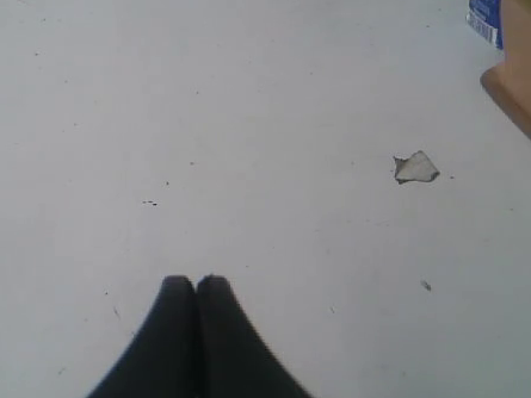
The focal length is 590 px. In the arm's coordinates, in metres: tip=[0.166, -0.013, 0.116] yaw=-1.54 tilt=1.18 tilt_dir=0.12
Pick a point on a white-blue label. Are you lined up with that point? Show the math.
White-blue label: at (486, 4)
Where the gripper would land, going straight down: below the picture
Gap right in the picture ≈ 0.152 m
Gap up in the picture ≈ 0.241 m
Picture right, in the arm's axes = (cos(yaw), sin(yaw)) = (cos(-1.54), sin(-1.54)) = (0.031, -1.000)
Picture up, in the arm's axes = (-sin(yaw), cos(yaw)) = (1.000, 0.031)
Move = gap right × picture right + gap up × picture up = 0.152 × (0.031, -1.000) + 0.241 × (1.000, 0.031) = (0.246, -0.145) m
New position = tip + move = (0.166, -0.013) + (0.246, -0.145) = (0.412, -0.158) m
Length of the move = √(0.246² + (-0.145)²) = 0.286 m
Lined up (within 0.02 m)? 0.286 ≥ 0.02, so no
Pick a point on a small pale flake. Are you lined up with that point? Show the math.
Small pale flake: at (415, 167)
Where the gripper would land, going straight down: below the picture
Gap right in the picture ≈ 0.090 m
Gap up in the picture ≈ 0.146 m
Picture right, in the arm's axes = (cos(yaw), sin(yaw)) = (cos(-1.54), sin(-1.54)) = (0.031, -1.000)
Picture up, in the arm's axes = (-sin(yaw), cos(yaw)) = (1.000, 0.031)
Move = gap right × picture right + gap up × picture up = 0.090 × (0.031, -1.000) + 0.146 × (1.000, 0.031) = (0.149, -0.085) m
New position = tip + move = (0.166, -0.013) + (0.149, -0.085) = (0.315, -0.098) m
Length of the move = √(0.149² + (-0.085)²) = 0.172 m
Lined up (within 0.02 m)? 0.172 ≥ 0.02, so no
